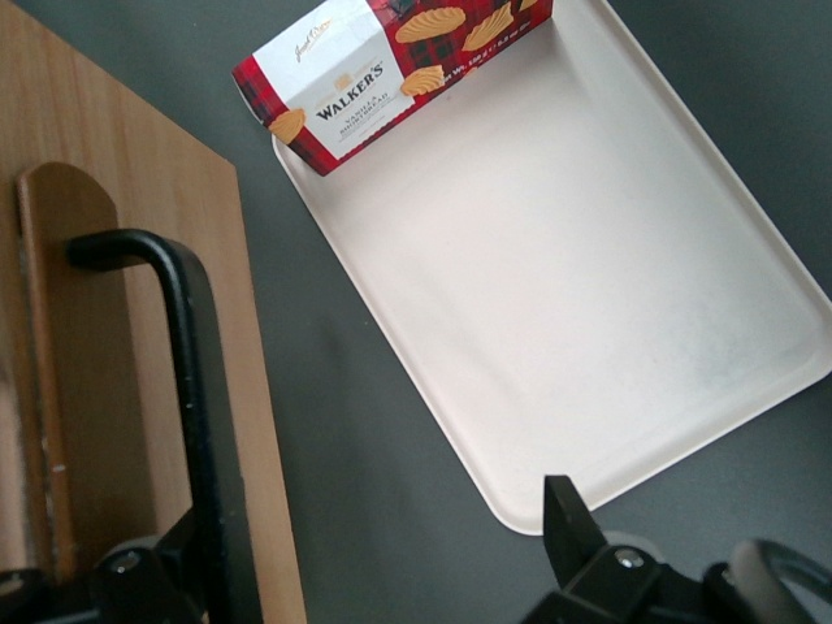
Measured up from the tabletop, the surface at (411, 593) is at 0 millimetres.
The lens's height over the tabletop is 379 millimetres.
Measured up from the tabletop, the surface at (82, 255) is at 262 millimetres.
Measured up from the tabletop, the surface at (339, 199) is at 0 millimetres.
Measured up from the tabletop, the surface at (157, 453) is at 241 millimetres.
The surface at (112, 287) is 249 millimetres above the tabletop.
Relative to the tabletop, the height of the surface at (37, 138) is 258 millimetres.
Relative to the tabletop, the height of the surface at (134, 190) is 218 millimetres.
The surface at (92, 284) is 256 millimetres above the tabletop.
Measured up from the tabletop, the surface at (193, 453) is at 272 millimetres.
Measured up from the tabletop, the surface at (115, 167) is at 226 millimetres.
